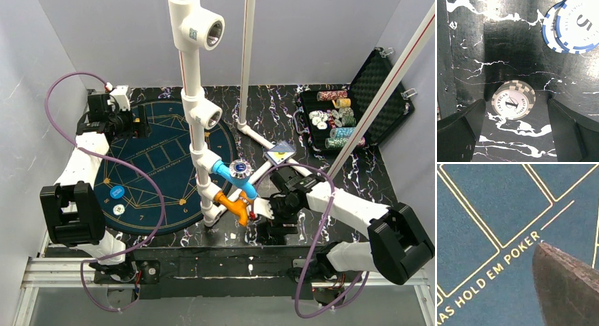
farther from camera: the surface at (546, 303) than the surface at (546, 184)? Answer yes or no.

No.

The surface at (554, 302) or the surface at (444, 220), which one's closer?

The surface at (554, 302).

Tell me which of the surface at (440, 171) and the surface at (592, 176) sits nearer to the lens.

The surface at (440, 171).

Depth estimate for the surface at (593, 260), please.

Roughly 14.0 inches.

